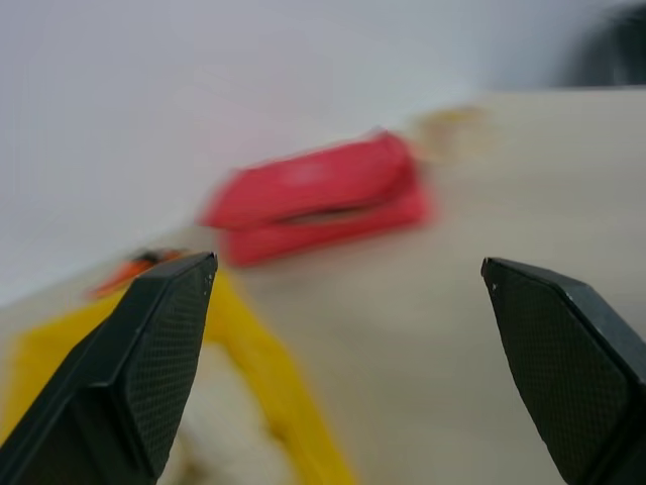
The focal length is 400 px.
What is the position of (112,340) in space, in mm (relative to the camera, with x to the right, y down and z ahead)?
(-32, 15, 61)

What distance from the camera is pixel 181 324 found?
0.075 m

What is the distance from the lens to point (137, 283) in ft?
0.242

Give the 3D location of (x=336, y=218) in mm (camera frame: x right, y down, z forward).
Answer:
(14, -25, 386)

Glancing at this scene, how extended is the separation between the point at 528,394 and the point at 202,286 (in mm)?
74

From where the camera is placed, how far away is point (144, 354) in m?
0.062

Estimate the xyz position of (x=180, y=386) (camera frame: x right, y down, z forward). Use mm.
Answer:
(-27, 27, 75)

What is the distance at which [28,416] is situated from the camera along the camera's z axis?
53mm

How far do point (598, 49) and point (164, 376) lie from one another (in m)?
1.139

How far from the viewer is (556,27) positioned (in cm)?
82.9

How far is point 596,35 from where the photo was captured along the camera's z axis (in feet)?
2.854

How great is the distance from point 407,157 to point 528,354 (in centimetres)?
36.0

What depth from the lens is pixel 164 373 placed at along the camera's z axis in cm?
6.8

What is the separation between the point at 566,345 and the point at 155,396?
7.0 cm

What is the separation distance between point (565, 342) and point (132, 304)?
7.5cm

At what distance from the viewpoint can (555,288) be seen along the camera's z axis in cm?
7.3

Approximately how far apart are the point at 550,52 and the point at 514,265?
96.5 centimetres

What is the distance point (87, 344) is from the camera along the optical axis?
0.061 metres
